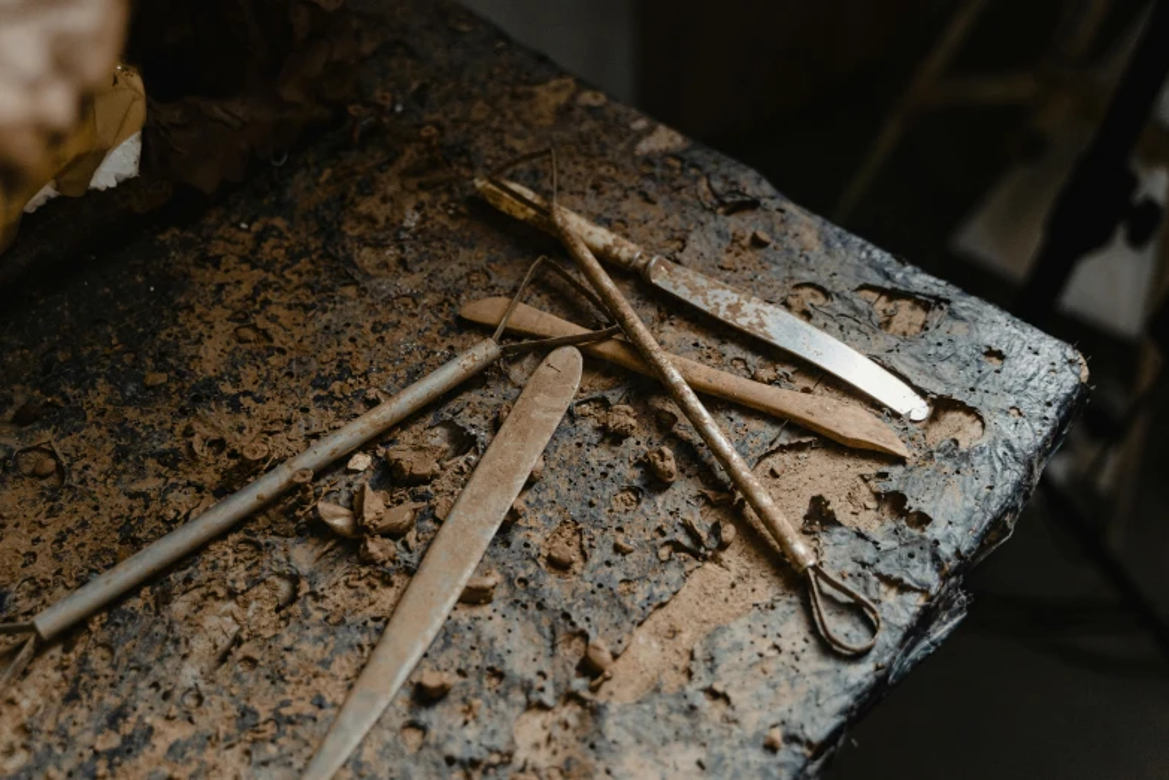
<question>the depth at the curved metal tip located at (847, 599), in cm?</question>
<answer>45.1 centimetres</answer>
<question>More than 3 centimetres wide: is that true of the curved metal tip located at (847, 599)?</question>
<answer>no</answer>
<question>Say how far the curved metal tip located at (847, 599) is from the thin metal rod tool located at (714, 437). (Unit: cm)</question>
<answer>7.2 centimetres</answer>
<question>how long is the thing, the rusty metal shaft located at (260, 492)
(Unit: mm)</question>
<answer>184 millimetres</answer>
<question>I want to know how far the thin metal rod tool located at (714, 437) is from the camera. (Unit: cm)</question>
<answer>47.6 centimetres</answer>
